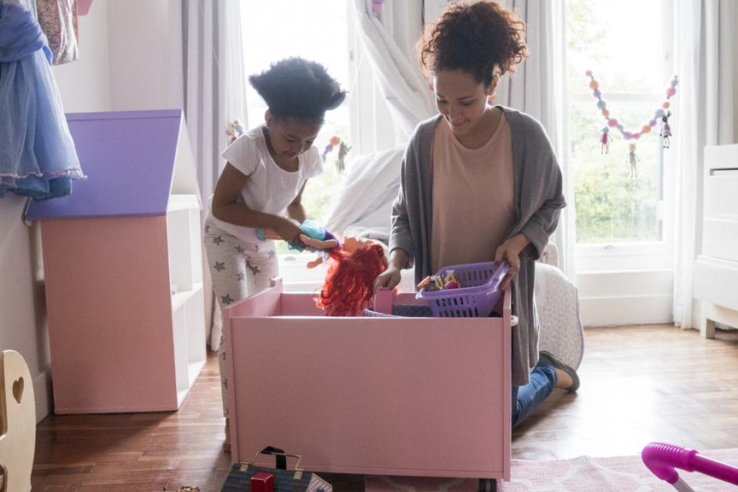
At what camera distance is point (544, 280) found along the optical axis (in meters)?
2.58

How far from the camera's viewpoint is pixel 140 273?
2.30 metres

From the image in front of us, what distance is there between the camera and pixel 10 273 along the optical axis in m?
2.18

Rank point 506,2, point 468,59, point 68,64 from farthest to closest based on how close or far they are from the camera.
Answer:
point 506,2 → point 68,64 → point 468,59

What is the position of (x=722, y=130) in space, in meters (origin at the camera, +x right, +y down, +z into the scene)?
(1.84, -0.60, 3.51)

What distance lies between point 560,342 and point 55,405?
1.84 meters

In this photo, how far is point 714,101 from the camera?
348 centimetres

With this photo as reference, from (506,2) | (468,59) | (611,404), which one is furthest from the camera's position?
(506,2)

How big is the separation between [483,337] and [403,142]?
2158 millimetres

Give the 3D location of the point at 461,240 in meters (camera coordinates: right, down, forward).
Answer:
(0.24, -0.01, 1.75)

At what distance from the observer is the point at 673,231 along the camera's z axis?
3.76 metres

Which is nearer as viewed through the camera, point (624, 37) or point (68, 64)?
point (68, 64)

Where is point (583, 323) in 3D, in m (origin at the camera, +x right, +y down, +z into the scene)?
(1.17, 0.42, 3.66)

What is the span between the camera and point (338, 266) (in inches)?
75.4

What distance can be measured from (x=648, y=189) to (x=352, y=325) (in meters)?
2.80

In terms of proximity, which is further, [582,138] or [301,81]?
[582,138]

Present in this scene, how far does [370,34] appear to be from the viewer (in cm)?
342

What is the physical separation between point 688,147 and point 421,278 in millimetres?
2355

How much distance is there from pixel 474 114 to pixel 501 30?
0.65 feet

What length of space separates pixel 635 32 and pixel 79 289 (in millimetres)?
3146

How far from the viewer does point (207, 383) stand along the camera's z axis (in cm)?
273

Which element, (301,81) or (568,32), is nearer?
(301,81)

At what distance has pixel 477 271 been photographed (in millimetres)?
1677
